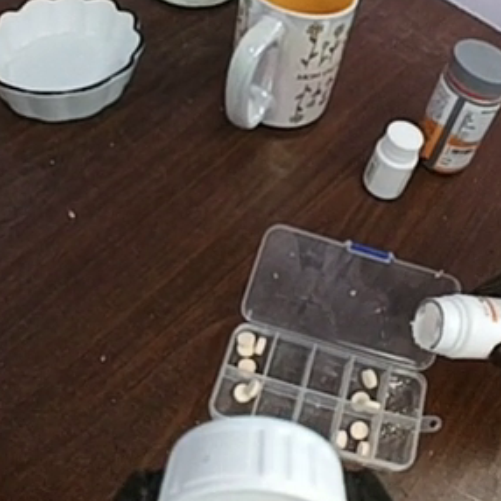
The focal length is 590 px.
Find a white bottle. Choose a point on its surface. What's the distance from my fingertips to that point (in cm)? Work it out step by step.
Where the fingertips would meet: pixel (252, 500), depth ≈ 9.3 cm
White bottle: pixel (395, 158), depth ≈ 42.7 cm
Forward = object depth - fingertip depth = 42.7 - 9.3 = 33.4 cm
Right of the fingertips ≈ 10.9 cm
Down from the fingertips ≈ -8.0 cm
Distance = sqrt(forward^2 + right^2 + down^2) = sqrt(33.4^2 + 10.9^2 + (-8.0)^2) = 36.0 cm
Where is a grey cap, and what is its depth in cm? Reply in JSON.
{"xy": [480, 67], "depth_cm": 40.8}
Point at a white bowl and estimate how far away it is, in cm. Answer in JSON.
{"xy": [60, 55], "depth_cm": 50.3}
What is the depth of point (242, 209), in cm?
43.7
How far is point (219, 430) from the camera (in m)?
0.08
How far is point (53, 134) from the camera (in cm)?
45.9
